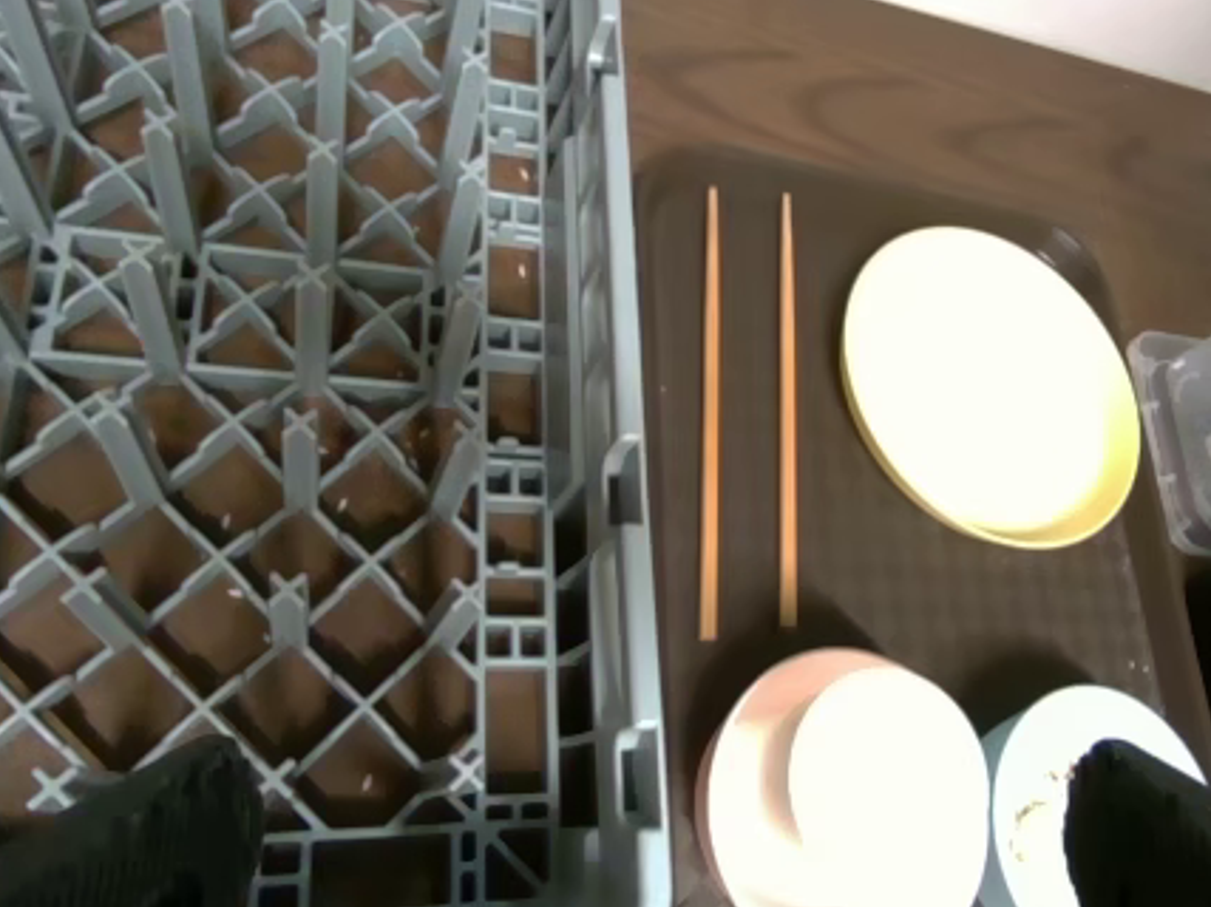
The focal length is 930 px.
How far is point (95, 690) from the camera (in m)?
0.316
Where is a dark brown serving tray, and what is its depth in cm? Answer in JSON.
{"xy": [1013, 622], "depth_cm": 45.9}
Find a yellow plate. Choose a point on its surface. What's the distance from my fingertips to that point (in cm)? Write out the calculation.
Where the fingertips would meet: pixel (641, 792), depth ≈ 9.5 cm
Yellow plate: pixel (979, 364), depth ≈ 50.6 cm
Ahead = object depth - fingertip depth = 50.6 - 9.5 = 41.1 cm
Right of the fingertips ≈ 18.2 cm
Down from the fingertips ≈ -9.0 cm
Distance = √(ahead² + right² + down²) = √(41.1² + 18.2² + (-9.0)²) = 45.8 cm
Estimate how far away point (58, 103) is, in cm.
36.1
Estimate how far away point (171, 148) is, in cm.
32.0
